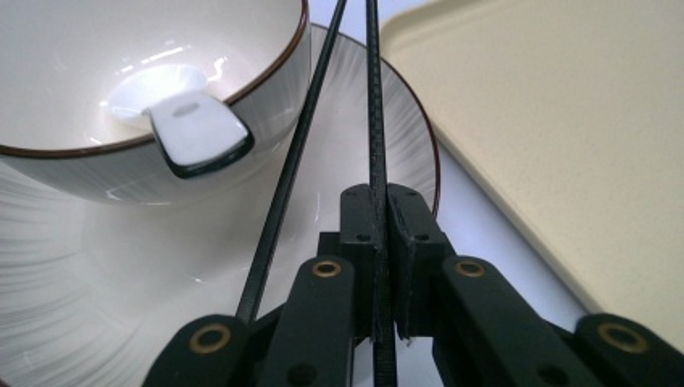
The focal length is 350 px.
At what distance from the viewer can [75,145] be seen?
0.13 metres

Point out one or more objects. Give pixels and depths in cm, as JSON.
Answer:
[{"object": "spoon", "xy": [189, 121], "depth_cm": 7.5}]

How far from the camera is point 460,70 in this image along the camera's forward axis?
199mm

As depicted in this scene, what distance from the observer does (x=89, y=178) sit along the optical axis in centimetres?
9.4

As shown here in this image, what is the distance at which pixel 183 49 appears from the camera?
16.1 cm

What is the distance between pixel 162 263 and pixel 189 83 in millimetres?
81

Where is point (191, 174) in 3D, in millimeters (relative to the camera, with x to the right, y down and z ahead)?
(-29, -4, 66)

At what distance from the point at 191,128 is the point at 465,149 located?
0.13 metres

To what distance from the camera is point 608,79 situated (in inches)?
7.61

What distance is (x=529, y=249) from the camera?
0.481ft

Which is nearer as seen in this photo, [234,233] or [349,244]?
[349,244]

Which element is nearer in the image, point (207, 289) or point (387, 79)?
point (207, 289)

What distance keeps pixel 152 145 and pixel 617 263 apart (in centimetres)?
17.1

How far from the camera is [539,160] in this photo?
16.6cm

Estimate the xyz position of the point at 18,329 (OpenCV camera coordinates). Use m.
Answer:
(-0.108, 0.045, 0.116)

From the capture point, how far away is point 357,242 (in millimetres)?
75

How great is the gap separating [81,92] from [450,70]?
0.588 feet

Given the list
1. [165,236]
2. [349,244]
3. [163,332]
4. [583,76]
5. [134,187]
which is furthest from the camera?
[583,76]
